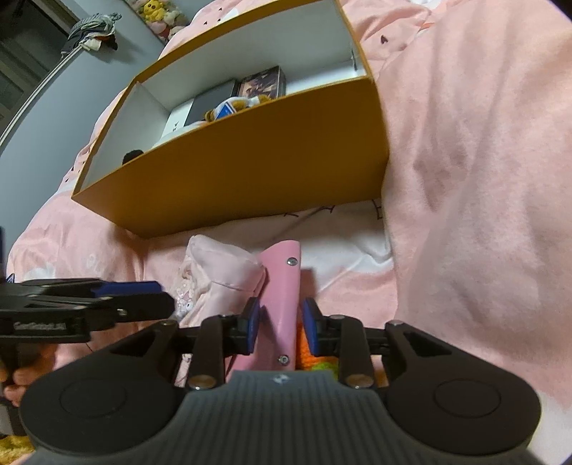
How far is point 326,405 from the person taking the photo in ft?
0.153

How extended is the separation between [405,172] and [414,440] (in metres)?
0.159

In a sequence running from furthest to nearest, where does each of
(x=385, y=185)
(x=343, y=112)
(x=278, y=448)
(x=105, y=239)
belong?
(x=105, y=239) > (x=385, y=185) > (x=343, y=112) > (x=278, y=448)

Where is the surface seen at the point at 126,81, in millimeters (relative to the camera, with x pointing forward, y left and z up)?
(1302, 1029, 1059)

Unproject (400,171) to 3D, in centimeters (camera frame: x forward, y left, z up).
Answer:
(16.1, -7.8, 4.7)

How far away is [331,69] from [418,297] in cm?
28.6

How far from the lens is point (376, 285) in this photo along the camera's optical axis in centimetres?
18.5

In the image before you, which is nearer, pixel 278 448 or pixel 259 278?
pixel 278 448

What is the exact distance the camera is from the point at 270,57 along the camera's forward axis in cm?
28.3

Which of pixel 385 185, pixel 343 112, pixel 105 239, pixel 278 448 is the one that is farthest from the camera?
pixel 105 239

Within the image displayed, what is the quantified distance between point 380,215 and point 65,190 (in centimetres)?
48.4

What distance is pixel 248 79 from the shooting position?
0.307 m

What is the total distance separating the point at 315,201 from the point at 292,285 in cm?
9.1

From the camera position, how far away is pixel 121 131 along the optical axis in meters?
0.282

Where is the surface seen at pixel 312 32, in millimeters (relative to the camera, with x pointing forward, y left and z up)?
(244, -35, 249)

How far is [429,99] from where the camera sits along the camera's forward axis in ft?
0.439

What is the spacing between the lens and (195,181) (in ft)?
0.631

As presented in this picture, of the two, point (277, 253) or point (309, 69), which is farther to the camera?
point (309, 69)

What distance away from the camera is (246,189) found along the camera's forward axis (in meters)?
0.201

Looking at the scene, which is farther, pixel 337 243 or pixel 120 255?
pixel 120 255

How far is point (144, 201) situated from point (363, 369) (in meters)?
0.227

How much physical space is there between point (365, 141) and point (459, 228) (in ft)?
0.249

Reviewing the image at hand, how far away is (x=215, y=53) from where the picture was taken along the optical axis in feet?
0.899
